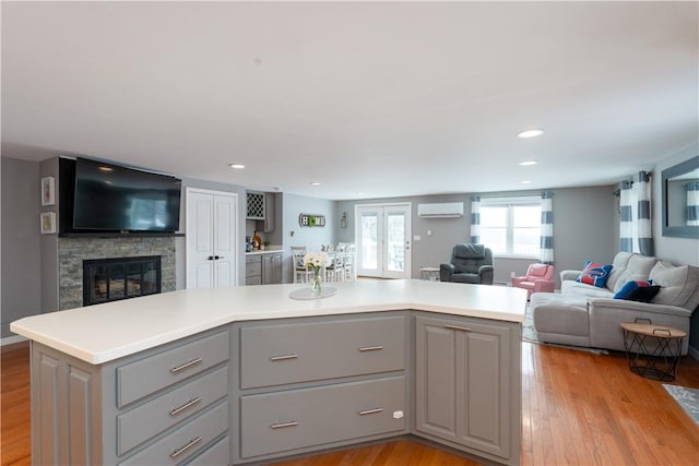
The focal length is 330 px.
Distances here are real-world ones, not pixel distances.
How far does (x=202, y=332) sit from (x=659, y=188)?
5.43 meters

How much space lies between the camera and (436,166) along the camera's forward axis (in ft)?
14.1

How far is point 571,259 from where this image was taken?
6641 millimetres

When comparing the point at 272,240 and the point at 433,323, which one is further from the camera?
the point at 272,240

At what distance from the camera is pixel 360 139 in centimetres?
302

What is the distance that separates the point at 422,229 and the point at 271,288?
20.3ft

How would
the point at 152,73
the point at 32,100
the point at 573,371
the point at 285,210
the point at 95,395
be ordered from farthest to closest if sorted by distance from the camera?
the point at 285,210
the point at 573,371
the point at 32,100
the point at 152,73
the point at 95,395

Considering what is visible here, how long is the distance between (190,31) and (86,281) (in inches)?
154

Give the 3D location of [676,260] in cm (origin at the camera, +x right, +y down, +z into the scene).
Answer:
(375, 31, 376)

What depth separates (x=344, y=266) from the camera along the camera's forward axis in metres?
8.00

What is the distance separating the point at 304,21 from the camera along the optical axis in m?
1.31

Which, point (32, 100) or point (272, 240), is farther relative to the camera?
point (272, 240)

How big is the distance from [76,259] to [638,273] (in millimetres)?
6893

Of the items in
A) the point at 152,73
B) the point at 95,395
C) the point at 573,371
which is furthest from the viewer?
the point at 573,371

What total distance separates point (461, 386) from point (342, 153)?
2546 millimetres

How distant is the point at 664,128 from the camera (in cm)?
273

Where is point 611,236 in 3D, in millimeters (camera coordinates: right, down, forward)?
(5083, 64, 6371)

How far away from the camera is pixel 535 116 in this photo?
2402 millimetres

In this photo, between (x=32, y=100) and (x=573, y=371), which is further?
(x=573, y=371)

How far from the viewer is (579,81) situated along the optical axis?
1.85 meters

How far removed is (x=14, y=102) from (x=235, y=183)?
3.76 metres

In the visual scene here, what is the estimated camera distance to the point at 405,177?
203 inches

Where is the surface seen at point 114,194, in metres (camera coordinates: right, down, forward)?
(-2.87, -0.47, 4.00)
